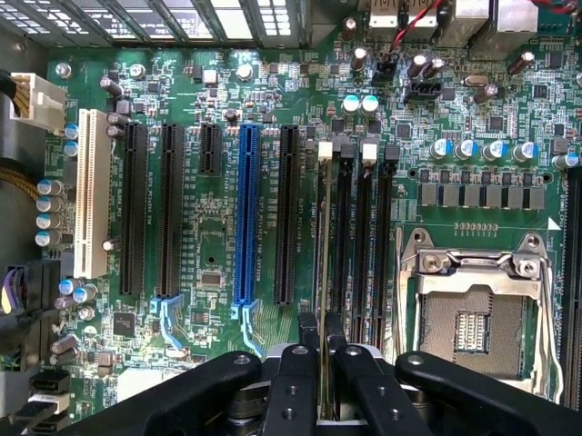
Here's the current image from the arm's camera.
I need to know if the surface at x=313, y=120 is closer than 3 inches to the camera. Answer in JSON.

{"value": false}

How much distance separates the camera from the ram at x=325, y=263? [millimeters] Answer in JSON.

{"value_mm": 179}

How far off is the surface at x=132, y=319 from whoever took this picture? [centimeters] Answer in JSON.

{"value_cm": 19.1}

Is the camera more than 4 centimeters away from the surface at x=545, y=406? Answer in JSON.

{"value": true}

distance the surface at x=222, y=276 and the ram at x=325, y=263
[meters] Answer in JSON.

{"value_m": 0.054}

